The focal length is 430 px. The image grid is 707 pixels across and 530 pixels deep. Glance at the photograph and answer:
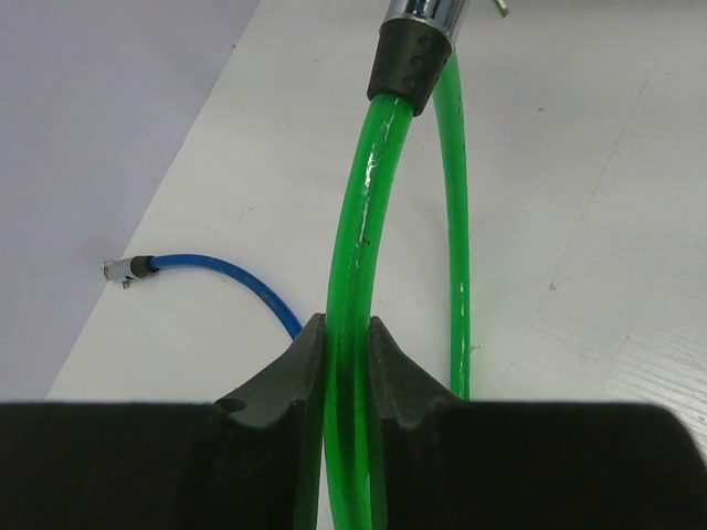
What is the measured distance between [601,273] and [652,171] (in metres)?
0.068

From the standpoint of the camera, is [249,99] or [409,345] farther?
[249,99]

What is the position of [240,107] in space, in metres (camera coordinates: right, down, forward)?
(-0.133, -0.186, 0.485)

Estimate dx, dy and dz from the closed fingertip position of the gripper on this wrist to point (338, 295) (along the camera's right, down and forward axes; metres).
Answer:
(-0.001, -0.012, -0.030)

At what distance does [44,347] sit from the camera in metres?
0.483

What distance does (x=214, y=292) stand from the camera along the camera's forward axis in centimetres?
41.1

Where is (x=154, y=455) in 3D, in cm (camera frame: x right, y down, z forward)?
(-1.5, 1.4, 3.2)

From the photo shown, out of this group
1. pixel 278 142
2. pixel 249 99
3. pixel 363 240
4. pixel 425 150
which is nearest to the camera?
pixel 363 240

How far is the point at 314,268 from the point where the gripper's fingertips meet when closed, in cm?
21.1

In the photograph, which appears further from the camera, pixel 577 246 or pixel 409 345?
pixel 409 345

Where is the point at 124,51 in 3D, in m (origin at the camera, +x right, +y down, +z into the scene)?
(-0.245, -0.232, 0.447)

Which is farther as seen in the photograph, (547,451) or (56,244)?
(56,244)

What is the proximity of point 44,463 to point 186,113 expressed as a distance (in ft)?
1.832

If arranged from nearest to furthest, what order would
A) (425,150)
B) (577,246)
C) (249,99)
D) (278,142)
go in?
(577,246), (425,150), (278,142), (249,99)

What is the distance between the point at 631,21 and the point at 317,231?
10.58 inches

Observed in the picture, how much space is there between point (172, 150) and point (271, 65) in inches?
6.23

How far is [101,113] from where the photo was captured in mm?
449

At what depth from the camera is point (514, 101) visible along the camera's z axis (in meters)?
0.311

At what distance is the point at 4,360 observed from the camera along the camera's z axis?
45.7cm

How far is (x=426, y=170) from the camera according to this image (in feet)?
1.084

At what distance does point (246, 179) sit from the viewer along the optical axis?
17.28 inches

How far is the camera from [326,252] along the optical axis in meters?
0.356

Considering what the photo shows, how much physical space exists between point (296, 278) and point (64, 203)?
0.285 metres

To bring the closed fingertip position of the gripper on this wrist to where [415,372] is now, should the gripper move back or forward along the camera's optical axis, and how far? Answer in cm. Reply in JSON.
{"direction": "back", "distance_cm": 5.5}

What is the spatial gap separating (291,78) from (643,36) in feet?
1.039

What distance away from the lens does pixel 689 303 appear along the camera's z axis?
221mm

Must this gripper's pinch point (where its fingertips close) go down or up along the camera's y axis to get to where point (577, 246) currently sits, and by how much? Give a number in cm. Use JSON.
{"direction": "up", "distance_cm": 3.4}
